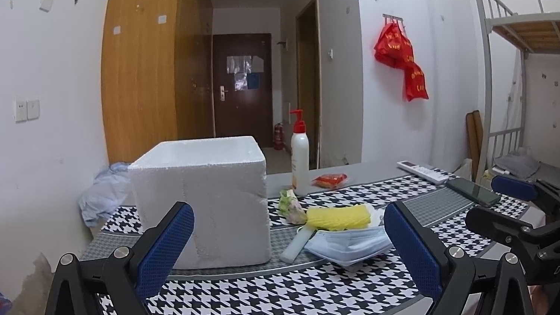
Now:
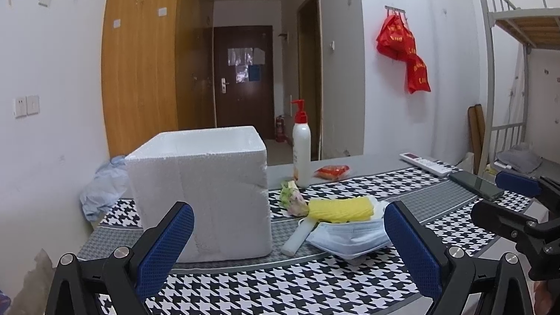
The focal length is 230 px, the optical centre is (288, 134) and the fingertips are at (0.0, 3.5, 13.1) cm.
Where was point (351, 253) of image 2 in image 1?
[348, 260]
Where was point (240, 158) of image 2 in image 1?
[241, 168]
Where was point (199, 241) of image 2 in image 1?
[200, 246]
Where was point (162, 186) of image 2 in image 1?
[163, 193]
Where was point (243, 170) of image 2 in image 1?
[243, 179]
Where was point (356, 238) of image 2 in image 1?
[353, 245]
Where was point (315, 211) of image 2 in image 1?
[313, 219]
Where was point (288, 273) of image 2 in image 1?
[287, 279]
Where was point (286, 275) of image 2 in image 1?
[285, 281]
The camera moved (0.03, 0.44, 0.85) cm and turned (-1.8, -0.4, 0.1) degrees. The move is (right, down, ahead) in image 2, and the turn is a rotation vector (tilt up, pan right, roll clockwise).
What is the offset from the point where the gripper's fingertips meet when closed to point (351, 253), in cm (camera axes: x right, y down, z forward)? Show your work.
In image 1: (348, 260)
Lens distortion: too large to triangulate
Estimated depth ~ 25.2 cm
Right of the camera ~ 7.9 cm
Down from the camera ~ 14.8 cm
From the fingertips = (right, down, depth) - fingertips = (7.9, 14.8, 25.2) - (0.0, 3.5, 13.1) = (7.9, 11.3, 12.1) cm
Would the fingertips close on that exact spot? no
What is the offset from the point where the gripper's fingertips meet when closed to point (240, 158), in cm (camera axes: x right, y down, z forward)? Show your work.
In image 1: (241, 168)
Lens distortion: small
Corrected for the turn = (241, 168) rotated by (1.8, 0.4, -0.1) degrees = (243, 161)
Disparity in x = 243 - 240 = 3 px, too small to triangulate
Estimated depth ~ 25.6 cm
Right of the camera = (x - centre x) * depth / focal length = (240 - 288) * 25.6 / 230 = -5.3 cm
Down from the camera = (y - centre y) * depth / focal length = (158 - 134) * 25.6 / 230 = 2.7 cm
From the fingertips = (right, down, depth) - fingertips = (-5.3, 2.7, 25.6) - (0.0, 3.5, 13.1) = (-5.3, -0.8, 12.5) cm
Would the fingertips close on that exact spot? no
